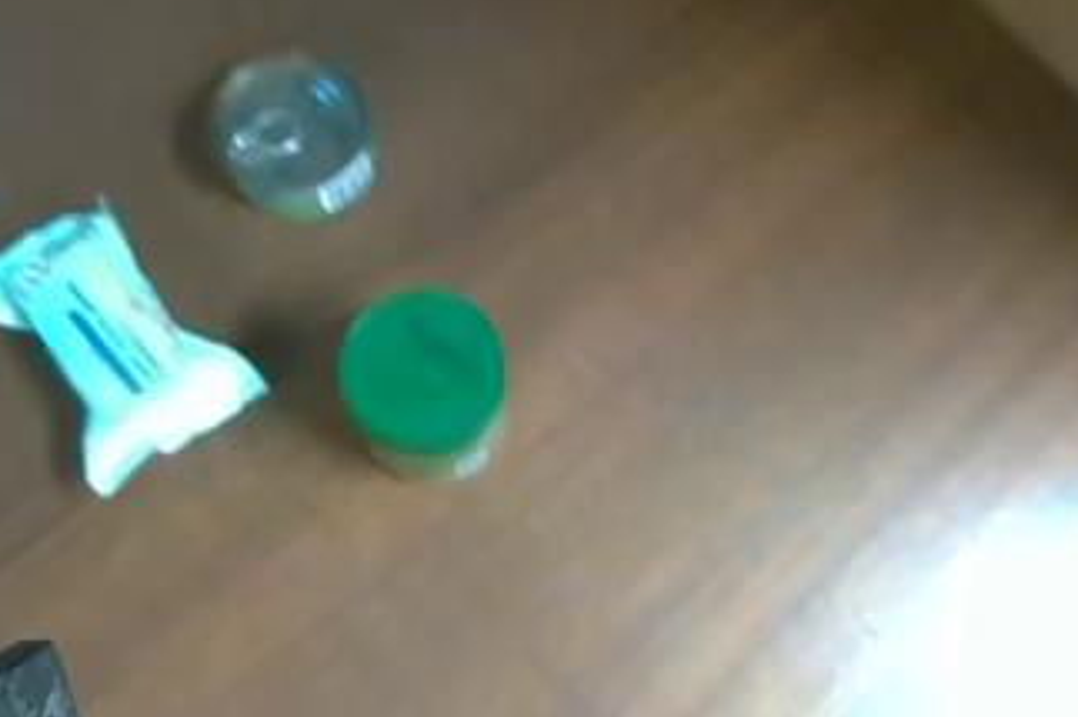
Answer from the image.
The tin can at (292, 125) less wide than 10 cm?
a. Yes
b. No
-> a
Say how far the tin can at (292, 125) is from the package at (165, 385).
a. 26 cm
b. 14 cm
c. 4 cm
d. 7 cm
-> b
what depth is the tin can at (292, 125) at
a. 26 cm
b. 52 cm
c. 37 cm
-> b
